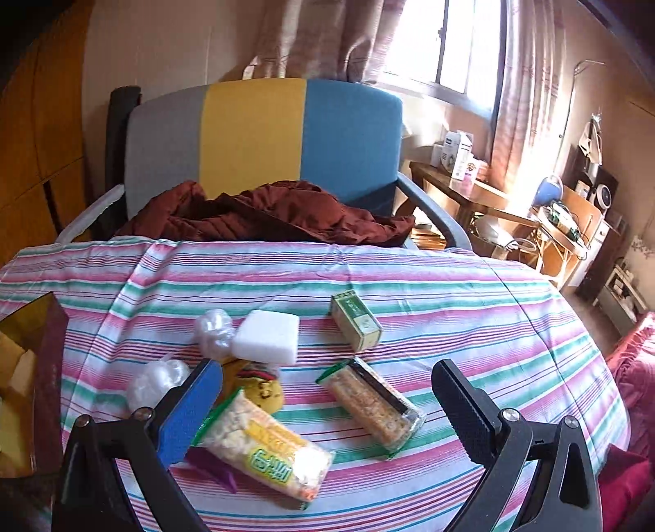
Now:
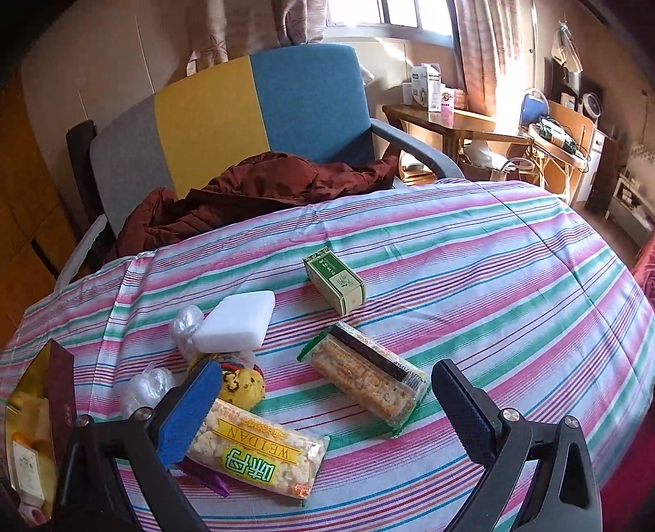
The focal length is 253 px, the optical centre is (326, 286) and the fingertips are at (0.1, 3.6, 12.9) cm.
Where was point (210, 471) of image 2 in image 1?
[227, 467]
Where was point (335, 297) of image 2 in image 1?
[355, 335]
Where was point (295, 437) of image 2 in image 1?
[311, 447]
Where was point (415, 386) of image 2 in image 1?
[412, 420]
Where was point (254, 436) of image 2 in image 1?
[279, 441]
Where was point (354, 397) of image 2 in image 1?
[361, 421]
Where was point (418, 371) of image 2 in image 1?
[416, 408]
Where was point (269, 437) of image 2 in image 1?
[291, 443]
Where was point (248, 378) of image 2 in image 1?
[278, 389]
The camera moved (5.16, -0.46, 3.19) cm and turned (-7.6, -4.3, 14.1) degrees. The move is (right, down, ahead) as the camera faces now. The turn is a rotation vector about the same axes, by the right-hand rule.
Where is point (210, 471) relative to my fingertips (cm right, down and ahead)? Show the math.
Match in image 1: (227, 467)
Lens distortion: too large to triangulate
Depth: about 13.4 cm
Right of the camera: about -8.5 cm
Down from the camera: about 13.6 cm
From the fingertips = (right, down, depth) - fingertips = (-8.5, 13.6, 13.4) - (0.1, 3.6, 12.9) = (-8.6, 10.0, 0.5) cm
Between the fingers? no
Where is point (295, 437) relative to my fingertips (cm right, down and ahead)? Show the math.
Match in image 1: (311, 447)
Lens distortion: too large to triangulate
Depth: about 15.2 cm
Right of the camera: about -2.1 cm
Down from the camera: about 10.5 cm
From the fingertips = (right, down, depth) - fingertips = (-2.1, 10.5, 15.2) - (0.1, 3.6, 12.9) = (-2.2, 6.9, 2.3) cm
Between the fingers? no
